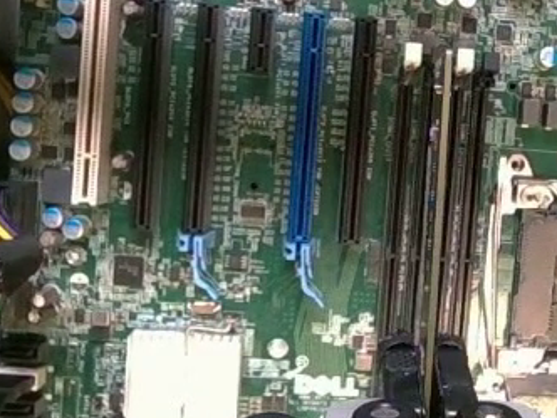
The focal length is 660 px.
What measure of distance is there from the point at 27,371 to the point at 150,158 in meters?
0.10

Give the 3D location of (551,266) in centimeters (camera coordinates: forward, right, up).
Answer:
(26.5, 11.4, -2.4)

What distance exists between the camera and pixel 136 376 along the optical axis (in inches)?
10.58

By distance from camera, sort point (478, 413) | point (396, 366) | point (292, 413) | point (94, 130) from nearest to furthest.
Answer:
point (478, 413) < point (396, 366) < point (94, 130) < point (292, 413)

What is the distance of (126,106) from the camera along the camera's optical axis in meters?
0.27

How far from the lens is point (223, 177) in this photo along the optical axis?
0.893 feet

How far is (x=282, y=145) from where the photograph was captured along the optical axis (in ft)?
0.89

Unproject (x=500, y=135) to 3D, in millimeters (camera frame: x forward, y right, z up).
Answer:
(264, 92, 31)

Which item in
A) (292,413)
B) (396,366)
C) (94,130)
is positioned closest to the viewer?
(396,366)

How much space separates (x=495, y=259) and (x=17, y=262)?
0.18 metres

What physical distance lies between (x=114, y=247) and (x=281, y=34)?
4.27 inches

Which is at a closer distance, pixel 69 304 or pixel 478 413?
pixel 478 413

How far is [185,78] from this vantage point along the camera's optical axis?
26.9cm

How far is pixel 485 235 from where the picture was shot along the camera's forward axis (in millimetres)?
267

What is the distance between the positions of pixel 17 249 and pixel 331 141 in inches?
4.76

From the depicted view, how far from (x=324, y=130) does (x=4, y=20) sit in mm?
131

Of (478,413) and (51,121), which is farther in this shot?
(51,121)

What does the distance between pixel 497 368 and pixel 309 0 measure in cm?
17.0

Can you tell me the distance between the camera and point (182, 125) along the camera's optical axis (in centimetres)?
27.1

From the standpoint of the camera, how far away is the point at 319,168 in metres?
0.27

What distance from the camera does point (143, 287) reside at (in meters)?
0.28

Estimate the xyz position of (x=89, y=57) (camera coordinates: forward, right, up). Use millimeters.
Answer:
(255, -70, 57)
